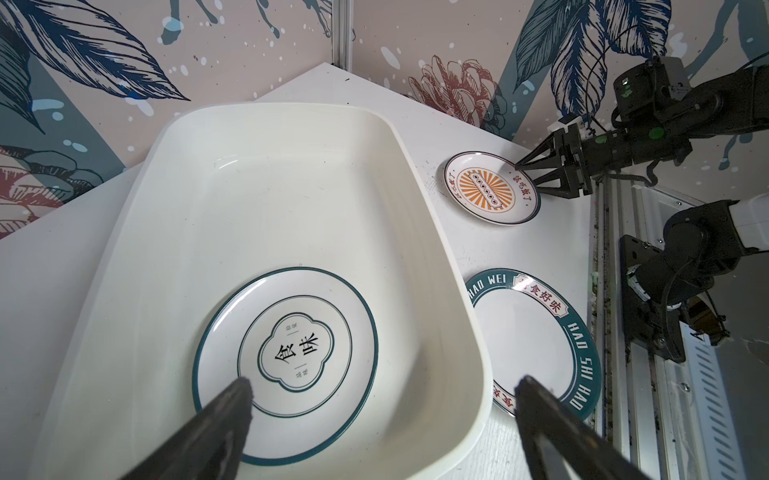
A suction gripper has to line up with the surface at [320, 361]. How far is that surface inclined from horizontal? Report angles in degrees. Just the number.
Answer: 4
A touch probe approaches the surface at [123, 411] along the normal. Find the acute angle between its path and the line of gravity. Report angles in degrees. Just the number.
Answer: 83
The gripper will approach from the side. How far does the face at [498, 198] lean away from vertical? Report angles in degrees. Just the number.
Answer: 87
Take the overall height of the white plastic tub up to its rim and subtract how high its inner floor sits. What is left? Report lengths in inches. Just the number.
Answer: 3.4
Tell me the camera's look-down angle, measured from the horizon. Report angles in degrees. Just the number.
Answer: 53
